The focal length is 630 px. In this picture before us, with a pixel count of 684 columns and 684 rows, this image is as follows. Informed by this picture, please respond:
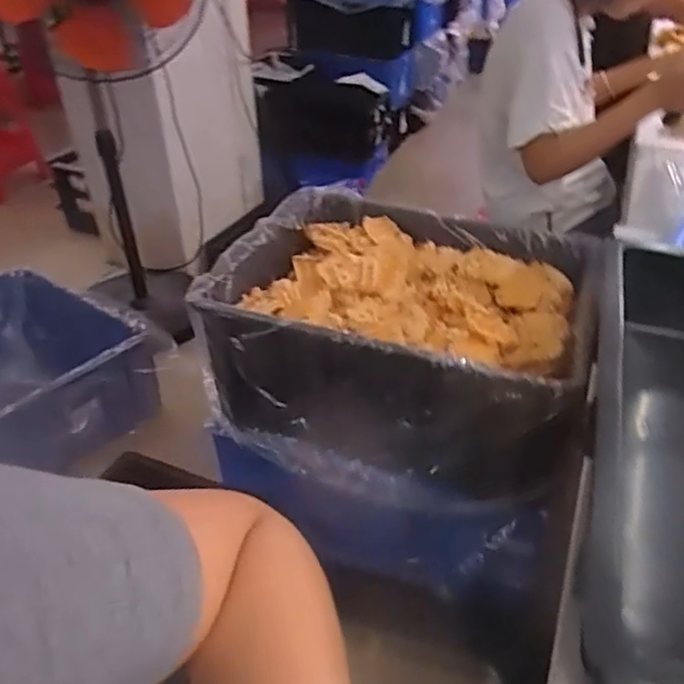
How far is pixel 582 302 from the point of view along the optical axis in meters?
0.962

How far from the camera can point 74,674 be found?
0.232 meters

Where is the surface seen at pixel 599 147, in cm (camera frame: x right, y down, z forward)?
(46.7, -34.9, 108.9)

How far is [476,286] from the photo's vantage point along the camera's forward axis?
101.4cm

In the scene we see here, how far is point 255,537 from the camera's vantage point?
345 millimetres

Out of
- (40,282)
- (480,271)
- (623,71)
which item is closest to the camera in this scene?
(480,271)

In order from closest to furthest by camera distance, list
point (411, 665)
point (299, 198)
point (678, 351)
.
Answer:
1. point (678, 351)
2. point (411, 665)
3. point (299, 198)

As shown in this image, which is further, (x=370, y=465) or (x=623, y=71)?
(x=623, y=71)

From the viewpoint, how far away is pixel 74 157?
8.618 feet

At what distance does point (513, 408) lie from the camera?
0.746 m

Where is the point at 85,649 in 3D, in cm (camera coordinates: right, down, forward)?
(-8.9, 11.0, 23.6)

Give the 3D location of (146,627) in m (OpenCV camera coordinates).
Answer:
(-0.076, 0.113, 0.259)

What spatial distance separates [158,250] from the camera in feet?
7.214

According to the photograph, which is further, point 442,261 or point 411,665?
point 442,261

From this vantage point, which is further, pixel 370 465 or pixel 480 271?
pixel 480 271

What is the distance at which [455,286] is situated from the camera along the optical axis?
101.4 centimetres

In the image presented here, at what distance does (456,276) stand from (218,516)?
0.764 meters

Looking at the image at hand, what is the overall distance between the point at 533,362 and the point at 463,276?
0.273 metres

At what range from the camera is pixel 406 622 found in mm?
969

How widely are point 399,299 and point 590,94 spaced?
2.260 feet

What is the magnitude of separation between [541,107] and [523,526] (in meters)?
0.702

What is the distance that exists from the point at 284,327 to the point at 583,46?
0.889 meters

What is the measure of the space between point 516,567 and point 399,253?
20.74 inches
